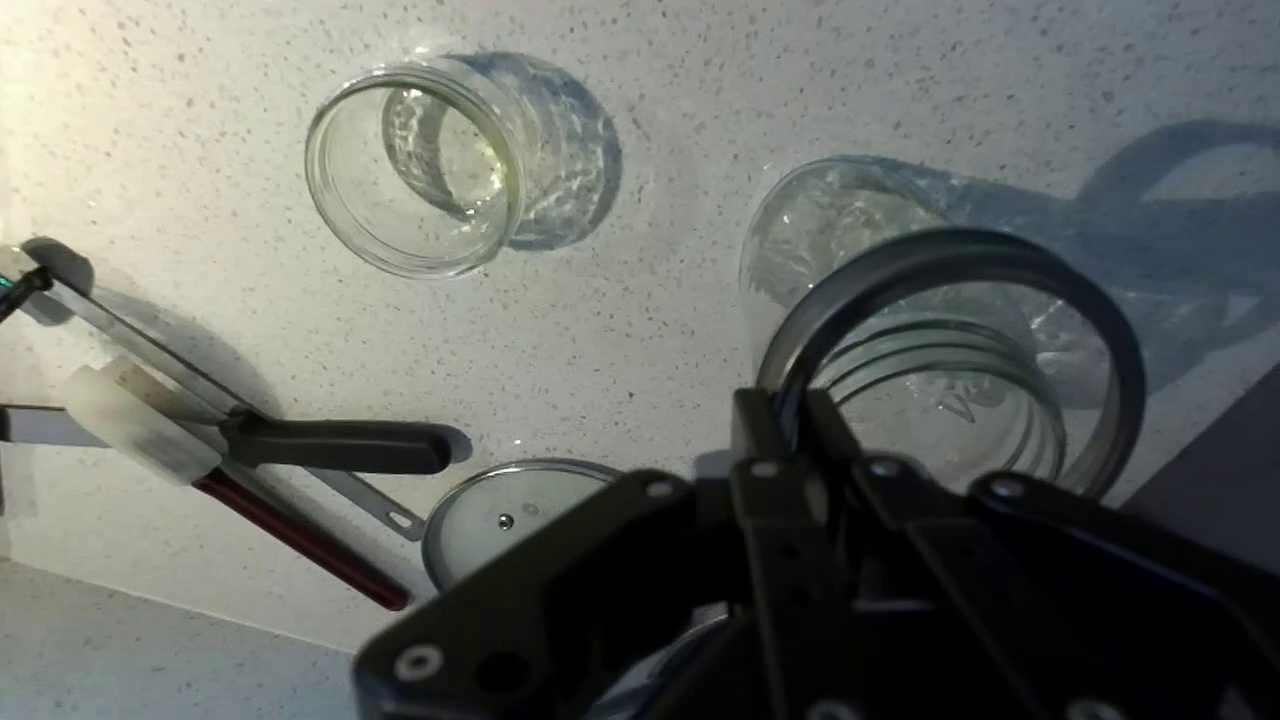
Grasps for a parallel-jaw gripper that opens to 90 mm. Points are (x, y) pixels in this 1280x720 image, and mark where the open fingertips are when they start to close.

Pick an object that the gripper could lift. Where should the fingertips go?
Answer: [[272, 394], [278, 479]]

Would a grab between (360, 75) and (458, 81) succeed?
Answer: No

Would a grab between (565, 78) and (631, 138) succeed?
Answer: No

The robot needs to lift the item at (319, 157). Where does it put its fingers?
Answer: [[454, 204], [514, 253]]

